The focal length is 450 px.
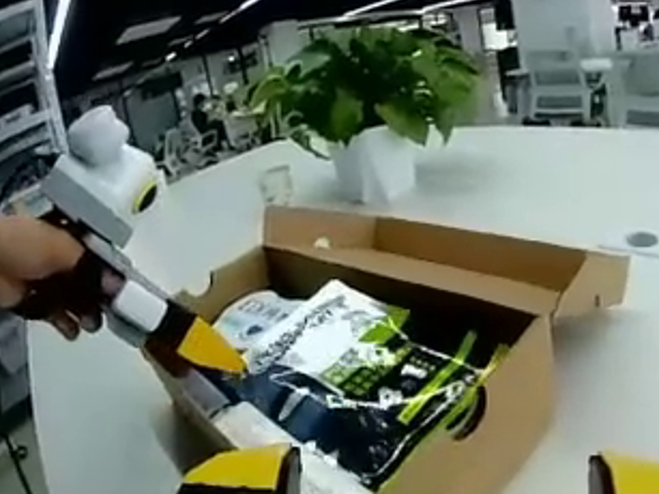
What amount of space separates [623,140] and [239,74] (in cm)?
638.0

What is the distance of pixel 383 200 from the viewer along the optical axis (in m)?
0.77

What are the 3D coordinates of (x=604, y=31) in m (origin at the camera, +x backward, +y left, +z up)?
(-4.380, -3.245, 2.744)

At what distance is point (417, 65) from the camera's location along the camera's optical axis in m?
0.64

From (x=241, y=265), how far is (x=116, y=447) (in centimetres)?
20.9

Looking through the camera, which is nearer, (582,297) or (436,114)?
(582,297)

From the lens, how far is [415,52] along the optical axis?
0.67 metres

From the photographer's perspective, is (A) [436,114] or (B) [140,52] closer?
(A) [436,114]

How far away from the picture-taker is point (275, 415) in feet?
0.82

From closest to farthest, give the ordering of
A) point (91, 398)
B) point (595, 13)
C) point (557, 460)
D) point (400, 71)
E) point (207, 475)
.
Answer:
1. point (207, 475)
2. point (557, 460)
3. point (91, 398)
4. point (400, 71)
5. point (595, 13)

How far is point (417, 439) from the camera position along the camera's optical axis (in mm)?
209

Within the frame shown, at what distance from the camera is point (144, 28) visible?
540.5 cm

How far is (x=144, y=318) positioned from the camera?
26.1 centimetres

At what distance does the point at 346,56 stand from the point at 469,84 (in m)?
0.20

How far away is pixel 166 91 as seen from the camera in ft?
20.67

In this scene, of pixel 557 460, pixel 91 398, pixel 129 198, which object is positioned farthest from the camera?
pixel 91 398

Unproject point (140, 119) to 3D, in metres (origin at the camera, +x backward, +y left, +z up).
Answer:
(-6.196, 2.911, 1.838)

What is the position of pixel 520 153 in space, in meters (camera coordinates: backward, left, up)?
(-0.839, -0.379, 0.191)

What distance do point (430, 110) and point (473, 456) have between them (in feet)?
1.99

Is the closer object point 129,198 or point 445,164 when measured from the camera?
point 129,198

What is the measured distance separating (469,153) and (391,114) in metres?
0.37

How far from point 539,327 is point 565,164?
621mm

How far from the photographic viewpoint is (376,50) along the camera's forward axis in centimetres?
65.1
